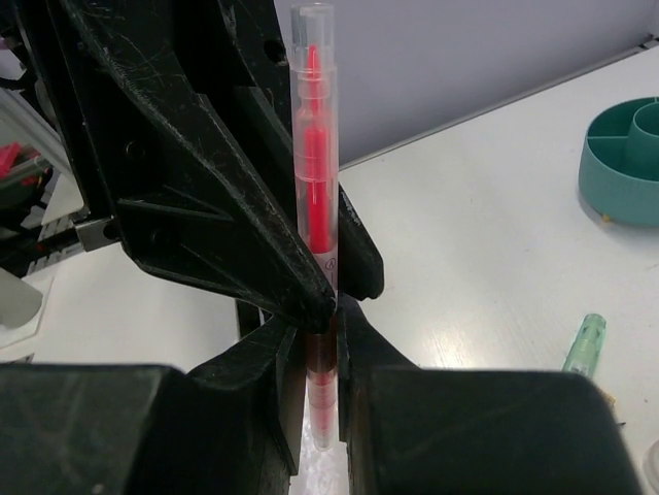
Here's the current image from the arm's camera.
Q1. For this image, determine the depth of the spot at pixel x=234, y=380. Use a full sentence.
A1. In camera coordinates, the spot at pixel x=234, y=380 has a depth of 0.067 metres.

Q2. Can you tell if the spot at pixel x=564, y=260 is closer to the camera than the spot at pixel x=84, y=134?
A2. Nope

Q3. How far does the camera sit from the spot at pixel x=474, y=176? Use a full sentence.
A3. The spot at pixel x=474, y=176 sits 0.630 metres from the camera.

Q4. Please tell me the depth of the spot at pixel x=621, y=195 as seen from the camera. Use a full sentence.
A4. Relative to the camera, the spot at pixel x=621, y=195 sits at a depth of 0.461 metres.

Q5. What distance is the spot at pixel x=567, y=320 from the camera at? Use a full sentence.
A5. In this image, the depth of the spot at pixel x=567, y=320 is roughly 0.458 metres.

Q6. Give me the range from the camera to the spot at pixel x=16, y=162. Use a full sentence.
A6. Seen from the camera, the spot at pixel x=16, y=162 lies at a depth of 1.126 metres.

